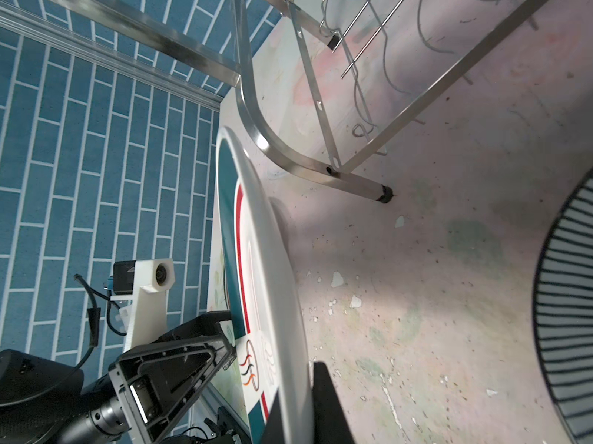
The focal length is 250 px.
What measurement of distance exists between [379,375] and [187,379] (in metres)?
0.176

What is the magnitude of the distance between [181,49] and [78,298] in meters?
0.628

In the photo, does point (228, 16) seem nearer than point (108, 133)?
Yes

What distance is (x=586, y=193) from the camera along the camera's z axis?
4.33 inches

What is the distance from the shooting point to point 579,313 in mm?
115

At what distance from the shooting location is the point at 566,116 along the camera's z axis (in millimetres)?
158

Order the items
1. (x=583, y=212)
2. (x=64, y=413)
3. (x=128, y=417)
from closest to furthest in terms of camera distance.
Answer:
(x=583, y=212), (x=128, y=417), (x=64, y=413)

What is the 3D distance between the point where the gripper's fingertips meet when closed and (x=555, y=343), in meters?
0.121

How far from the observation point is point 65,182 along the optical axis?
57.6cm

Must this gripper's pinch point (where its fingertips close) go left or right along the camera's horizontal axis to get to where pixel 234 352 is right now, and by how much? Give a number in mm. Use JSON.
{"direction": "left", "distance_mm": 59}

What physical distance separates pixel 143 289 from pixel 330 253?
0.671 ft

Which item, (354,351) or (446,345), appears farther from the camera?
(354,351)

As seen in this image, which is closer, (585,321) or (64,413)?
(585,321)

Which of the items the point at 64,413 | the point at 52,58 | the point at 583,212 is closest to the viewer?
the point at 583,212

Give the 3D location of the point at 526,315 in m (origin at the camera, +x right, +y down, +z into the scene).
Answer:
(0.152, 0.058, 0.160)

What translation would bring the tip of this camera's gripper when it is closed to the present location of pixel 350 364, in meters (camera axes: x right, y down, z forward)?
(0.058, 0.093, 0.175)

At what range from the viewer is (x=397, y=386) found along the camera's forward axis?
0.224 m

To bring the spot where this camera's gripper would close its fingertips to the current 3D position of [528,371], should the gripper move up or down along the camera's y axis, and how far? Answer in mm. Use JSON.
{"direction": "down", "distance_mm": 36}

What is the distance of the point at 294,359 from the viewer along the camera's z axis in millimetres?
70

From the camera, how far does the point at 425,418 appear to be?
0.660ft

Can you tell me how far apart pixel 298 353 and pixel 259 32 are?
64.5 centimetres

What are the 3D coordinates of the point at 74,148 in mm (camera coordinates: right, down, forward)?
(-516, -159, 592)

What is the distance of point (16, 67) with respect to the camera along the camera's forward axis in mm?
550

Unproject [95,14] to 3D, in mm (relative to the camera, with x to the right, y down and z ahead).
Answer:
(-121, -117, 156)

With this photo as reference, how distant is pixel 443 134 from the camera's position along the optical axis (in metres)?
0.219

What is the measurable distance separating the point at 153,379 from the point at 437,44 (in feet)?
1.195

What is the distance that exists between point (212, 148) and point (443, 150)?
69.3 cm
